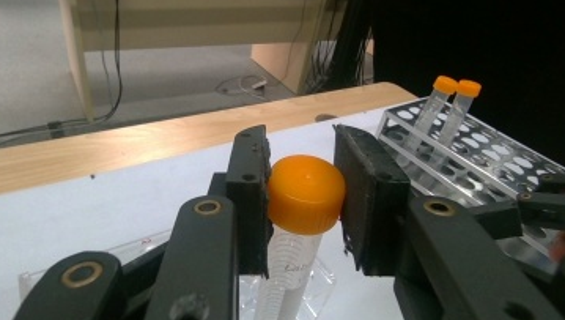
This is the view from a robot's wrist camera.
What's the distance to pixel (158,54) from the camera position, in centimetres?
Pixel (158,54) is at a depth of 222.4 centimetres.
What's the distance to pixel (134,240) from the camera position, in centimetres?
Pixel (134,240) is at a depth of 28.3 centimetres.
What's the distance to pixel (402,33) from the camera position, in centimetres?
Pixel (402,33) is at a depth of 140.2 centimetres.
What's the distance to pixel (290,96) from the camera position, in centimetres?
Pixel (290,96) is at a depth of 206.6 centimetres.
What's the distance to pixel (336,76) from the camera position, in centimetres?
Pixel (336,76) is at a depth of 162.5 centimetres.
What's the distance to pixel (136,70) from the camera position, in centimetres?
Pixel (136,70) is at a depth of 198.7 centimetres.
